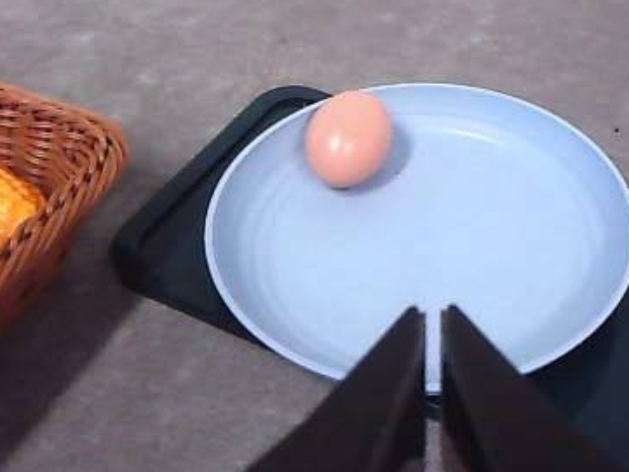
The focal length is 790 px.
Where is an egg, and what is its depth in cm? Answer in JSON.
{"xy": [349, 136], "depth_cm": 39.2}
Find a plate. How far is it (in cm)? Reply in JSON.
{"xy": [521, 248], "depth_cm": 38.3}
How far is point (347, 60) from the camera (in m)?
0.52
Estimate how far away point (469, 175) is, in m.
0.42
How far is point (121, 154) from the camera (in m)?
0.35
